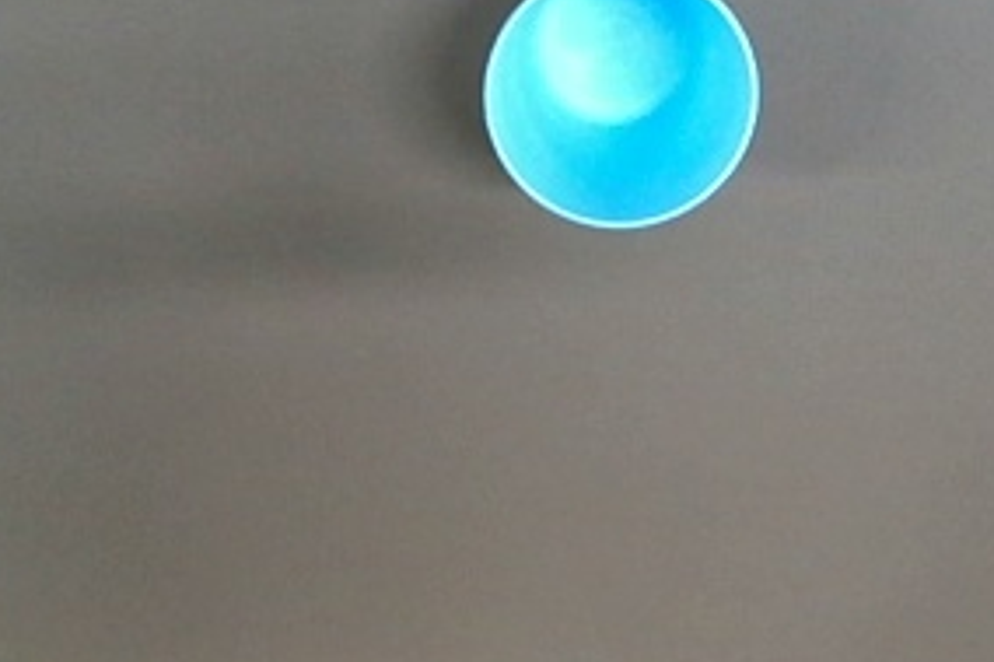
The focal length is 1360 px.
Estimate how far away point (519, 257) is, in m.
0.48
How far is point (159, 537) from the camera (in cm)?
51.3
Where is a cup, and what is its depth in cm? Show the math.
Pixel: (624, 82)
Edges: (484, 96), (757, 96)
Size in the image = 757 - 484 = 273 px
True size ≈ 8.4 cm
Distance from the camera = focal length * true size / size in the image = 1360 * 8.4 / 273 = 41.8 cm
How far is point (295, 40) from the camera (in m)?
0.45
